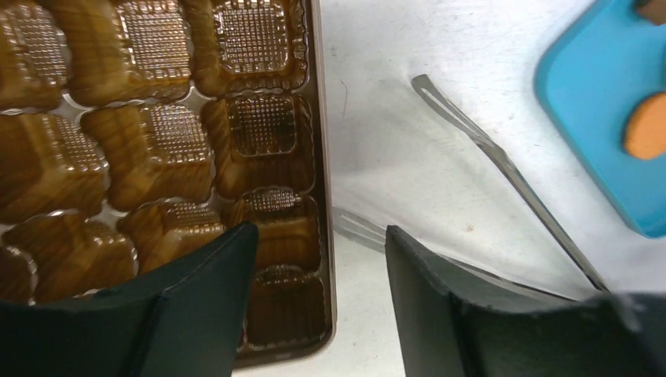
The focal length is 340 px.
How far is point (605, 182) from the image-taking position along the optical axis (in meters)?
0.23

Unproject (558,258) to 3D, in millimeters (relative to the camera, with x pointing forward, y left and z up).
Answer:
(260, -175, -50)

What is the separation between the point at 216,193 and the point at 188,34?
3.11 inches

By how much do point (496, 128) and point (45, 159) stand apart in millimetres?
242

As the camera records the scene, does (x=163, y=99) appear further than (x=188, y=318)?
Yes

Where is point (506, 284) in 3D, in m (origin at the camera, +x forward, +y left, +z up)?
(0.256, -0.133, -0.070)

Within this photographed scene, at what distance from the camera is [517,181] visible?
0.23m

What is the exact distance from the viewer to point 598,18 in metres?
0.19

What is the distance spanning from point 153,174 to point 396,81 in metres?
0.14

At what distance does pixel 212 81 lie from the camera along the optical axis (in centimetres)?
16.3

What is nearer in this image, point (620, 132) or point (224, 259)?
point (224, 259)

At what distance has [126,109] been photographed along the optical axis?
0.531ft

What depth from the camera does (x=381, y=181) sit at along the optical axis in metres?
0.21

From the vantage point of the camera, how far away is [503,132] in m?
0.21

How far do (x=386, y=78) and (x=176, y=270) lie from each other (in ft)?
0.47

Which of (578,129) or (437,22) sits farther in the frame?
(578,129)

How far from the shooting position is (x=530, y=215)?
0.781ft

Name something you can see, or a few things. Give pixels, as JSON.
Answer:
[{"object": "tin", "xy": [323, 196]}]
